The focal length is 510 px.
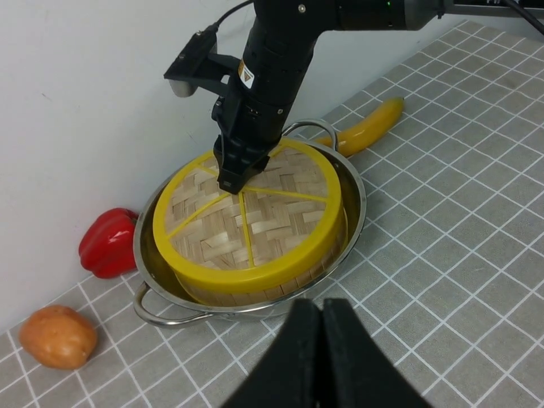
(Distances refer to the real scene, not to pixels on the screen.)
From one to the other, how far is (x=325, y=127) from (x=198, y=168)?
17.7 cm

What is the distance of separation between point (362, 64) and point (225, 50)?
0.255 meters

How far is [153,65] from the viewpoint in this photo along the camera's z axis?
0.617m

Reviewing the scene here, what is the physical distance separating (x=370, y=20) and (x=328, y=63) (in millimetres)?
412

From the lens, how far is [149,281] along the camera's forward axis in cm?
57.0

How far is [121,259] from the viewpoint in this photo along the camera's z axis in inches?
25.92

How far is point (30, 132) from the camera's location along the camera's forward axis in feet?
1.885

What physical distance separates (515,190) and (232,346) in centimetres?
40.1

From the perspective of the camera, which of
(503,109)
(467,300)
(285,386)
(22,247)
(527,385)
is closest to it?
(285,386)

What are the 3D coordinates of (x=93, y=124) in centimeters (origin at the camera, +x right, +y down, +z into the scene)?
(-20.5, -9.1, 61.2)

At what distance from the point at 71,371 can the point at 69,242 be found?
160mm

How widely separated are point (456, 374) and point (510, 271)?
0.143 m

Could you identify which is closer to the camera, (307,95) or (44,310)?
(44,310)

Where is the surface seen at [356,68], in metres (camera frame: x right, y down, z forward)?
(0.134, -0.216, 0.812)

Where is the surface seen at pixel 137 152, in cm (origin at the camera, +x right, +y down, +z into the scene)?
(-16.9, -6.5, 66.4)

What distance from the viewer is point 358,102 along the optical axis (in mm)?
830

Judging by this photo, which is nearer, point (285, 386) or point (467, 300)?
point (285, 386)

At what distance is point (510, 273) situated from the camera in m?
0.551

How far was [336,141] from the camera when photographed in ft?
2.221

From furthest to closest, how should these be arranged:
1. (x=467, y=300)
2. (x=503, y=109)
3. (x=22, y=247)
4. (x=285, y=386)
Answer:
(x=503, y=109) > (x=22, y=247) > (x=467, y=300) > (x=285, y=386)

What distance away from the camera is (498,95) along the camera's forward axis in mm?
780

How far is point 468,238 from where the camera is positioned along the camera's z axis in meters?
0.596

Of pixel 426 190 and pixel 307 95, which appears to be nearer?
pixel 426 190
